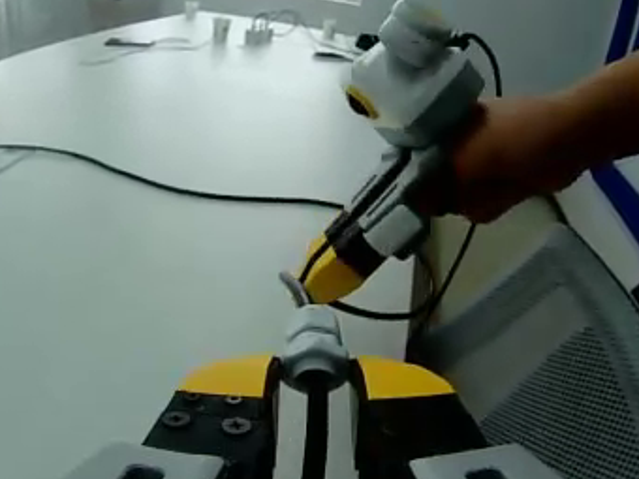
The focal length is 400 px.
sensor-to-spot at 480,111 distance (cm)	22.6
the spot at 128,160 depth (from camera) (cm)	52.5
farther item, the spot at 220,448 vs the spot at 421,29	spot at 421,29
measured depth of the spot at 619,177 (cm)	157.4
